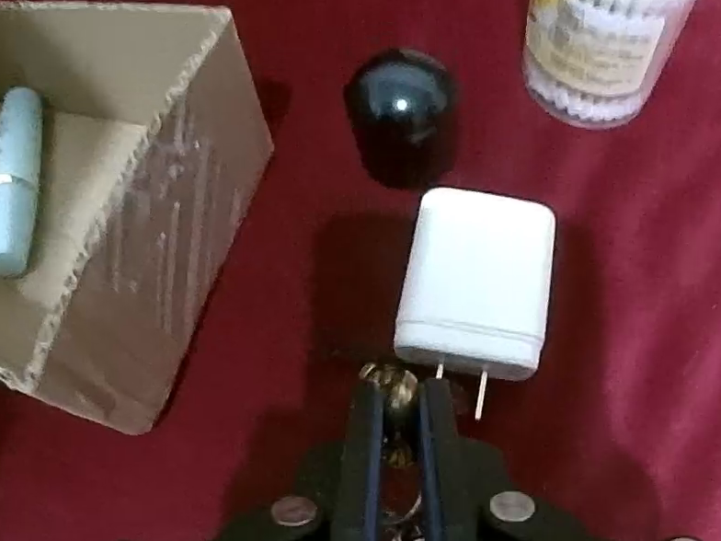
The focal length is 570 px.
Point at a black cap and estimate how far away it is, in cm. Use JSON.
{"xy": [402, 116], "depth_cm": 17.1}
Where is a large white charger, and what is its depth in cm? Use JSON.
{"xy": [474, 300], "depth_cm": 15.7}
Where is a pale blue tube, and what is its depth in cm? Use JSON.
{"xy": [9, 185], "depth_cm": 17.8}
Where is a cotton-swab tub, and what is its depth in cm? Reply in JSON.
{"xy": [612, 19], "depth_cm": 15.1}
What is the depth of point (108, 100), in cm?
20.3
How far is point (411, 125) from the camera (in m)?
0.172
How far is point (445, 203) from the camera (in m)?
0.169
